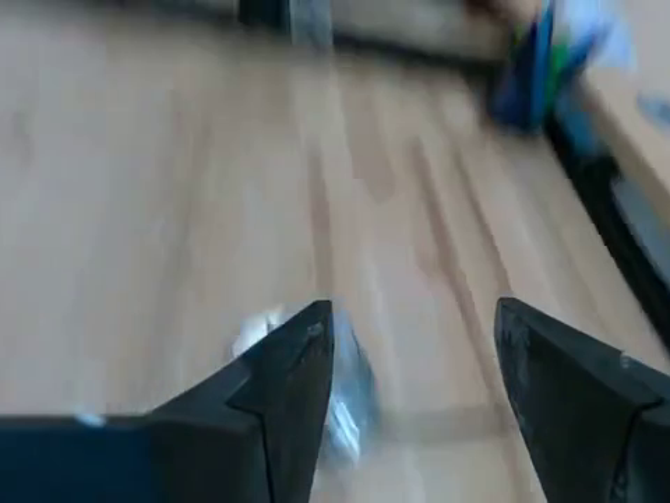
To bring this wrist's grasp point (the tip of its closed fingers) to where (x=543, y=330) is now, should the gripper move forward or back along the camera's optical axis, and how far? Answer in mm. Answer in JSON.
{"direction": "back", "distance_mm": 26}

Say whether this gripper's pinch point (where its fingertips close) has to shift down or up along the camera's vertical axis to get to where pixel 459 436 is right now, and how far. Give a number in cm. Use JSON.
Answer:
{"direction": "down", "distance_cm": 10.7}

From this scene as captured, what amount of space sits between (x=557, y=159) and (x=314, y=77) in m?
0.317

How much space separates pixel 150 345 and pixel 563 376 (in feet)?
0.906

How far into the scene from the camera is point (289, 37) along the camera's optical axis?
1.818 ft

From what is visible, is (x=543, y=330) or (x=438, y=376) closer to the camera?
(x=543, y=330)

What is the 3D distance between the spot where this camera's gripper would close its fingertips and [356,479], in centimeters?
20.4

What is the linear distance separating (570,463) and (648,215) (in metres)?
0.509

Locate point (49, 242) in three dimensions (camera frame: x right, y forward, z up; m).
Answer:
(-0.196, 0.330, 0.006)

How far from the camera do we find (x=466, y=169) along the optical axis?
1.614ft

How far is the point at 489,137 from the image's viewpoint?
542 millimetres

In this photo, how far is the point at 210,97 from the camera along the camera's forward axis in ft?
1.530

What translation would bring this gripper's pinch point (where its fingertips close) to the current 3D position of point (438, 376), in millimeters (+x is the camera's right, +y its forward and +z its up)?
(57, 220, -73)

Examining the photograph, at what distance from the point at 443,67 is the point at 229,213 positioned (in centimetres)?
40.8

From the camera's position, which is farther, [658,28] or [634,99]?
[658,28]

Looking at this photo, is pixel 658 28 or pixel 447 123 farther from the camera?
pixel 658 28

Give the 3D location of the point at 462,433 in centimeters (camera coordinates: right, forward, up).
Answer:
(8.8, 30.4, -12.5)

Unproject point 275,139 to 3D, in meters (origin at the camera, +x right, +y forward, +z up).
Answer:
(-0.057, 0.449, 0.109)

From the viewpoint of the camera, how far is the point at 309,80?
52.6 centimetres

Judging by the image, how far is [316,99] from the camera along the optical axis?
1.661 feet

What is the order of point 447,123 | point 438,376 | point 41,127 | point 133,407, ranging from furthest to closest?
point 447,123 > point 41,127 > point 438,376 > point 133,407

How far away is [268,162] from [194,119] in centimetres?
8.4

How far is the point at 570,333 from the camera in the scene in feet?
0.265

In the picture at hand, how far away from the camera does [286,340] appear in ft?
0.274

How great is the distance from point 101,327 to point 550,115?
525 mm

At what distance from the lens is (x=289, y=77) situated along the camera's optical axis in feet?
1.709

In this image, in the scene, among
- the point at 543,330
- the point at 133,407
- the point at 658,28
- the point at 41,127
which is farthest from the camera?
the point at 658,28
